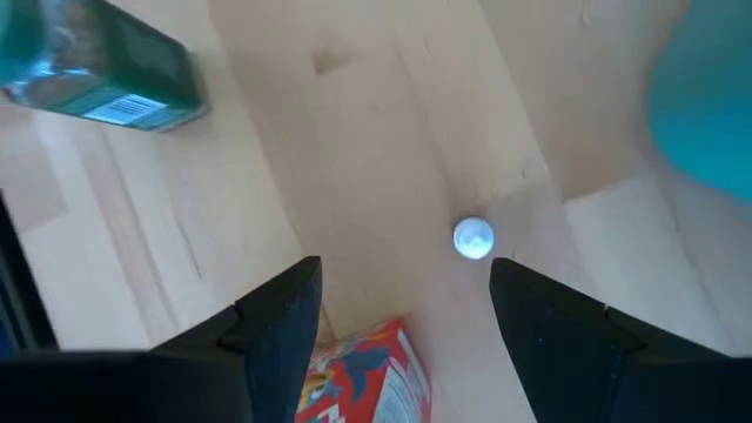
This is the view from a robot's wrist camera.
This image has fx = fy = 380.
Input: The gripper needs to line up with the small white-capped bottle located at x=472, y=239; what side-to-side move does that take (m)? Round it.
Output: Right by 0.03 meters.
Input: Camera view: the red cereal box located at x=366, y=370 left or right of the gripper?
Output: Left.
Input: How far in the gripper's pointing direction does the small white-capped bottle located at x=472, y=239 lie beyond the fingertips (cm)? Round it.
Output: About 6 centimeters.
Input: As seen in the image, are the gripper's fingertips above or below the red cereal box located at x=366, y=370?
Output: Above.
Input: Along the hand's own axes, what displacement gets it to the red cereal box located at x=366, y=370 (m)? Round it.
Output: Left by 0.01 meters, then down by 0.06 meters, then forward by 0.03 meters.
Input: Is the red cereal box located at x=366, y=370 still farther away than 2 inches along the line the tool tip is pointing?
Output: No.
